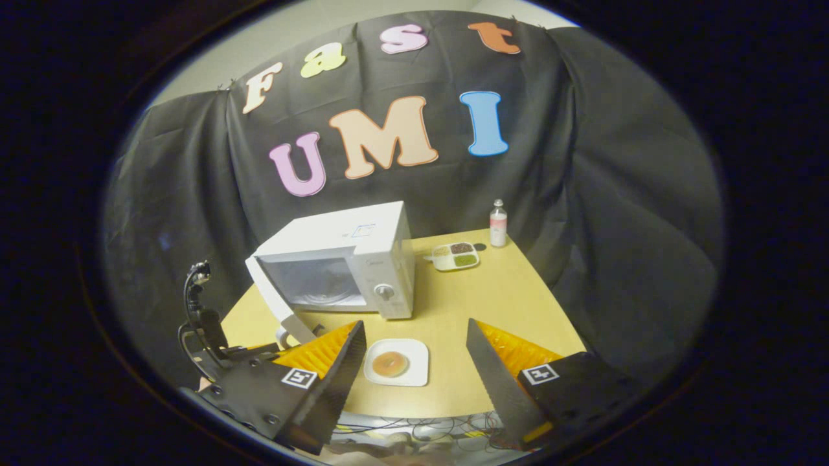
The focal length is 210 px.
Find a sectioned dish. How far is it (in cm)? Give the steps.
Position in the image: (456, 255)
Edge pixels: (431, 260), (477, 253)
Apparent size = √((477 − 431)² + (260 − 253)²) = 47 px
Real size ≈ 16.4 cm
Distance from the camera = focal length × real size / apparent size = 210 × 16.4 / 47 = 73.3 cm
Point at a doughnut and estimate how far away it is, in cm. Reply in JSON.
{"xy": [396, 362], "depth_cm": 35.9}
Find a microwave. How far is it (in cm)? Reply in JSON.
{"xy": [340, 265], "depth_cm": 68.7}
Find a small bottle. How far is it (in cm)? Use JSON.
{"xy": [497, 224], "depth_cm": 67.2}
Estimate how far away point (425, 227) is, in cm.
86.2
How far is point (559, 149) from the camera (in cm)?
62.7
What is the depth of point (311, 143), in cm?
64.9
